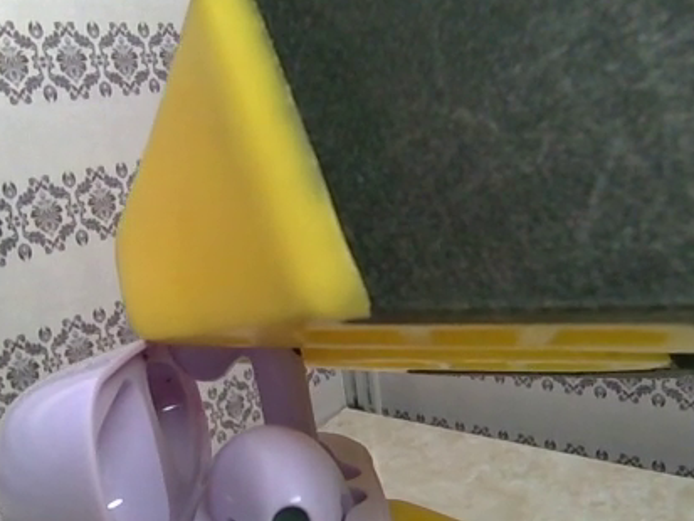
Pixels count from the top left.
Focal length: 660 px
1. Which is farther away in this picture, the point at (587, 355) or the point at (78, 84)?
the point at (78, 84)
2. Note to self: check how much farther the point at (41, 358) is from the camera than the point at (138, 281). Roughly is fine.
51 centimeters
3. Give me the range from the camera to the point at (121, 471). Roughly is fine.
6 centimeters
4. Please report the distance between the lens and the point at (34, 51). Roughly is fine.
58 centimeters
5. Give me the range from the camera to the point at (656, 79). Roughly is fine.
5 centimeters
